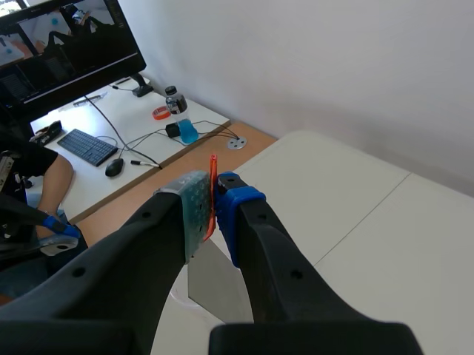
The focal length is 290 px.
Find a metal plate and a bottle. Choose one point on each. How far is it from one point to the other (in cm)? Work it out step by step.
Metal plate: pixel (234, 144), depth: about 108.5 cm
Bottle: pixel (176, 103), depth: about 103.1 cm
Difference in the image plane: about 24.8 cm
Depth difference = 108.5 - 103.1 = 5.4 cm
Straight-line distance = sqrt(difference in the image plane^2 + depth difference^2) = sqrt(24.8^2 + 5.4^2) = 25.4 cm
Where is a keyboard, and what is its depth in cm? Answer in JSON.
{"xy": [84, 146], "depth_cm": 129.0}
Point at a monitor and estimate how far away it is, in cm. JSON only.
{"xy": [64, 48], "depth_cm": 118.6}
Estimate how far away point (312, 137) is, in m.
0.664
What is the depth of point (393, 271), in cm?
40.7
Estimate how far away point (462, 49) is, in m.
0.475
